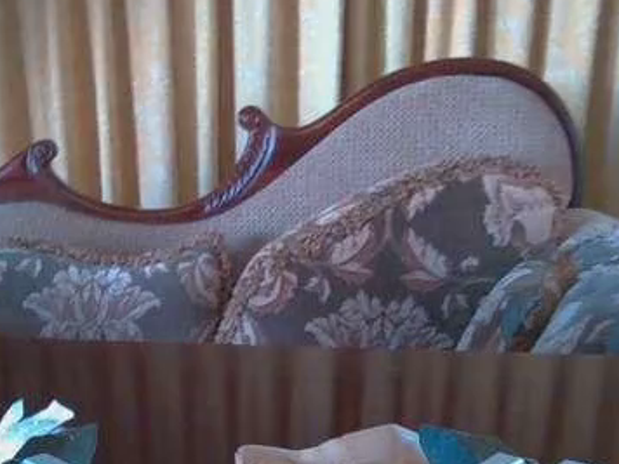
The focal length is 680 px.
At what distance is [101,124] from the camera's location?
2281 millimetres

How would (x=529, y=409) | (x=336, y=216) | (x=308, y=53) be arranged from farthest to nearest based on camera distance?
(x=308, y=53) → (x=336, y=216) → (x=529, y=409)

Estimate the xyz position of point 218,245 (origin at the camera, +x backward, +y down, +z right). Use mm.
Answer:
(-1631, 34, -222)

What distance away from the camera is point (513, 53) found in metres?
2.27

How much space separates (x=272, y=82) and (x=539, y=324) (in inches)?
53.22

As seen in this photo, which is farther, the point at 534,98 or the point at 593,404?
the point at 534,98

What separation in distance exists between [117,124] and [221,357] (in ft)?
6.11

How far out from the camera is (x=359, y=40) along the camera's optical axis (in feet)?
7.34

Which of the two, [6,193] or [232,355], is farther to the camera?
[6,193]

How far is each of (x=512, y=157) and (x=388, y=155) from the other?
0.927 ft

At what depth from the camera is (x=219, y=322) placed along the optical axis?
1.58 metres

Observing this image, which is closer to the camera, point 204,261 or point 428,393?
point 428,393

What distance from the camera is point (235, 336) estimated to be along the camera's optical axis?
1516mm

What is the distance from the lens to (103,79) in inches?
88.55

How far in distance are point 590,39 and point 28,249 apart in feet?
5.87

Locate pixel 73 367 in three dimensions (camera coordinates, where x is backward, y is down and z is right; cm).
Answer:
(-55.3, 11.5, -20.0)

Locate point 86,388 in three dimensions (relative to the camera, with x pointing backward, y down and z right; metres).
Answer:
(-0.514, 0.123, -0.176)

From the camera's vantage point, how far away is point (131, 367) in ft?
1.82

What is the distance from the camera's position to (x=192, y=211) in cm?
178.6

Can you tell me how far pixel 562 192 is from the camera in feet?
5.67

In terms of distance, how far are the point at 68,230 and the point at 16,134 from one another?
78.1 cm

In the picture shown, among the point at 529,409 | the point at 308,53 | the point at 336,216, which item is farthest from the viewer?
the point at 308,53

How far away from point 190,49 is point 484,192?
3.833 ft
